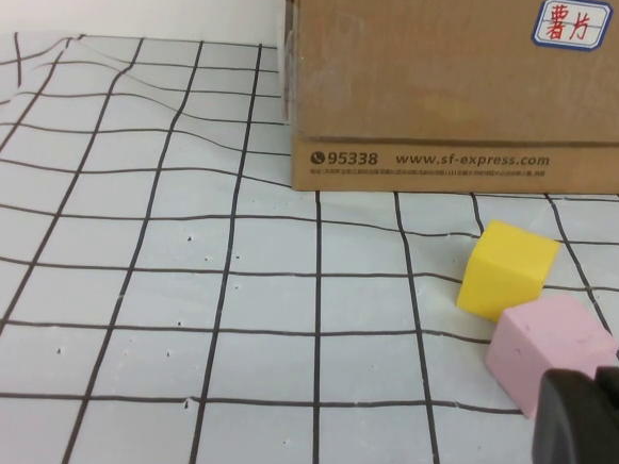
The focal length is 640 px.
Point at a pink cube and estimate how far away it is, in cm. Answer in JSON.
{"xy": [549, 352], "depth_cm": 26.2}
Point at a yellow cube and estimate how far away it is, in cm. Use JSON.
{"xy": [506, 268], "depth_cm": 30.0}
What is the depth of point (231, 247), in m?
0.348
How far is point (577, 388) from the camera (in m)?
0.101
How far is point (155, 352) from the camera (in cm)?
29.3
